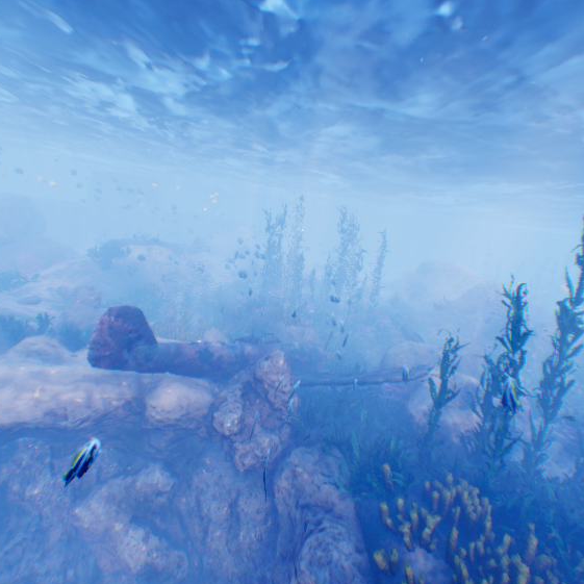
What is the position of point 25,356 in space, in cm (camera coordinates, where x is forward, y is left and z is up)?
(1198, 970, -233)

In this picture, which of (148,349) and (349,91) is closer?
(148,349)

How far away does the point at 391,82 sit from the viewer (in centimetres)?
1313

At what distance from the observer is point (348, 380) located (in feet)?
38.1

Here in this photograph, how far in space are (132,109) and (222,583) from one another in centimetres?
2492

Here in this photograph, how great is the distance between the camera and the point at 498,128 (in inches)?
646

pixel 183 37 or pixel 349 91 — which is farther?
pixel 349 91

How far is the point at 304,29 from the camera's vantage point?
10.4 metres

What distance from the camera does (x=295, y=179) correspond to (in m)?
41.9

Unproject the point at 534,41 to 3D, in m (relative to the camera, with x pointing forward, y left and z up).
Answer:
(9.54, -6.99, 7.25)

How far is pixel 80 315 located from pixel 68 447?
22.5ft

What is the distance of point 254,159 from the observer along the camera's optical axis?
3266 centimetres

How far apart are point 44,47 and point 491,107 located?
19.6m

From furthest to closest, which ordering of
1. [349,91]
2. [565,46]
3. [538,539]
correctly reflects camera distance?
[349,91] > [565,46] > [538,539]

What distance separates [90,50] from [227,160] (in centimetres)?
2195

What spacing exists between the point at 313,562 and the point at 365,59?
14684 millimetres

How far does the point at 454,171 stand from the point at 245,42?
20656 mm

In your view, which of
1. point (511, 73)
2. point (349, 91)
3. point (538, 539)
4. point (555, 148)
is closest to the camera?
point (538, 539)

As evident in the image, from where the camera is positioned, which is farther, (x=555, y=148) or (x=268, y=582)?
(x=555, y=148)

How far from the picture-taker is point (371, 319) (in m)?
24.6

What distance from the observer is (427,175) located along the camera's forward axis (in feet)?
95.5

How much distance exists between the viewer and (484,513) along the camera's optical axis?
23.8 feet

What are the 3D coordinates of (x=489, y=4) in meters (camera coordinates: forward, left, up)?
(8.35, -5.02, 7.32)
